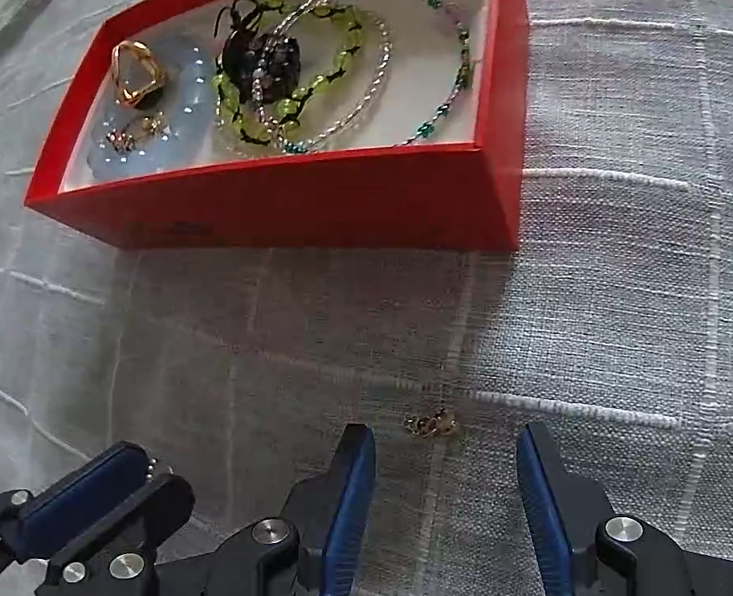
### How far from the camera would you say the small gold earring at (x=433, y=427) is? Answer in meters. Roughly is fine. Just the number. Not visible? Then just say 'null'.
0.14

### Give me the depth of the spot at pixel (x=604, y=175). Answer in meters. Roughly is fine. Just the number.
0.13

